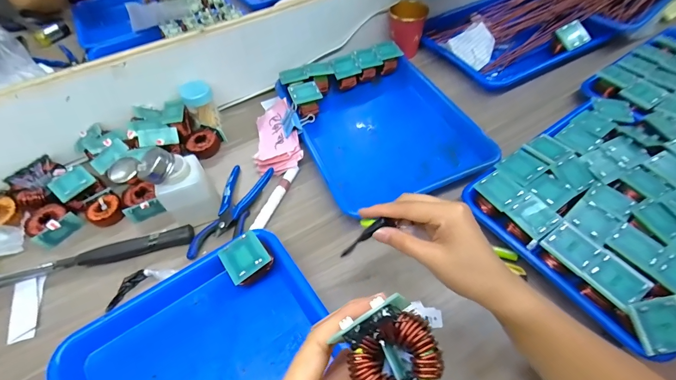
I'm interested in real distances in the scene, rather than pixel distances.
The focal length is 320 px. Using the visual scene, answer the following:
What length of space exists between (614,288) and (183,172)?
0.474 metres

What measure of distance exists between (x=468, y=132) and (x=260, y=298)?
380 mm

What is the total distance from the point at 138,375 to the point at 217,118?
14.81 inches

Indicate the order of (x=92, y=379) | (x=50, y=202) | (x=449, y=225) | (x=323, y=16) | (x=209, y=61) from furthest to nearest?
(x=323, y=16), (x=209, y=61), (x=50, y=202), (x=92, y=379), (x=449, y=225)

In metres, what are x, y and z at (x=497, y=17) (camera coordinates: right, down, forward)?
(0.355, -0.384, 0.706)

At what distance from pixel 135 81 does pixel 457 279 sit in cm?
51.2

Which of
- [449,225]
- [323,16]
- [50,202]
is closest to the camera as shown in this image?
[449,225]

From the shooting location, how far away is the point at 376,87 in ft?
1.986

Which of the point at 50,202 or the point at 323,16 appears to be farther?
the point at 323,16

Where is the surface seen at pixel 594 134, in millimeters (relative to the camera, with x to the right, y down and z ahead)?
(359, -77, 443)

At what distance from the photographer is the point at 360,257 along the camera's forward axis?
38.3 centimetres

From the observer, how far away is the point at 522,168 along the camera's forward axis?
404 millimetres

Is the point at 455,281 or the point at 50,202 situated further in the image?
the point at 50,202

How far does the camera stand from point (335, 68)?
55.7cm

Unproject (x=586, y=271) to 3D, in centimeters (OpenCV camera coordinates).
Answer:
(25.6, 8.4, 32.7)

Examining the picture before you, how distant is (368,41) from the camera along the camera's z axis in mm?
642

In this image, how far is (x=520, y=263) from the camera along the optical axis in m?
0.369

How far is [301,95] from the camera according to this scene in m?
0.507

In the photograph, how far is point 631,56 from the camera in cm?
57.8

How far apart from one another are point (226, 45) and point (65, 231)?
35.6cm

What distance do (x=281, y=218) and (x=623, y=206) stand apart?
0.420 m

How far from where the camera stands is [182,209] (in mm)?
395
